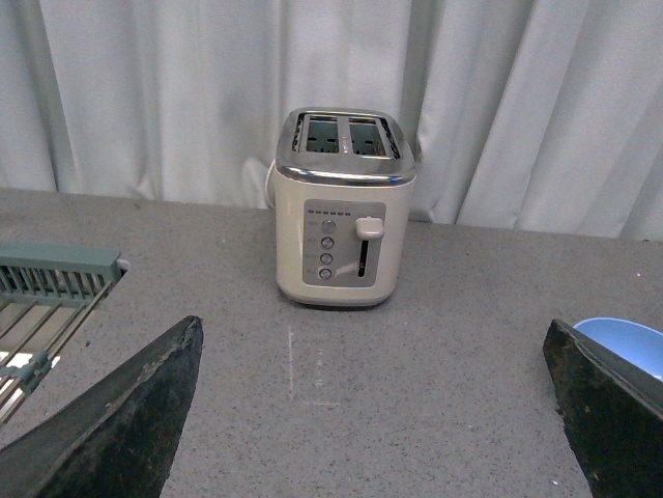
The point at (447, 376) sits 43.6 cm from the camera.
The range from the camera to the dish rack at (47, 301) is 58.4 cm.
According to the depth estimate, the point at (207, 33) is 57.2 cm from the camera.
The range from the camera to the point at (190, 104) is 63.8 cm.
